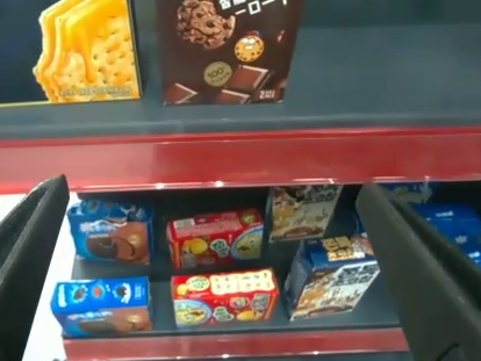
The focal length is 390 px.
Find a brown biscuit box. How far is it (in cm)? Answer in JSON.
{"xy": [227, 38], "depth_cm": 22.2}
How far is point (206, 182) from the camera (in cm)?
26.3
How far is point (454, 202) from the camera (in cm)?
57.9
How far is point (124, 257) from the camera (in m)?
0.632
